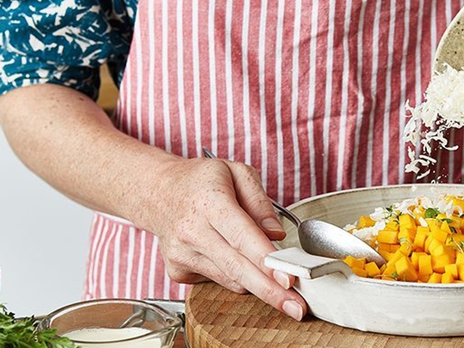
Less than 2 m between the lens and the metal spoon? Return JSON.

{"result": true}

Tell which is farther away: the spot at <254, 78> or the white ceramic baking dish. Return JSON.

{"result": "spot at <254, 78>"}

Roughly how far is the metal spoon at <325, 236> from the white ceramic baking dish at <444, 298> in the actual scene, in m? Return JSON.

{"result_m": 0.17}

Which would the camera see as farther away: the spot at <106, 224> or the spot at <433, 264>? Return JSON.

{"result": "spot at <106, 224>"}

what is distance between the spot at <254, 78> and the spot at <433, 264>
Answer in m. Return JSON.

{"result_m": 0.34}

From this vantage point, how far off is the spot at <320, 69>, in m? Return JSON.

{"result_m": 1.59}

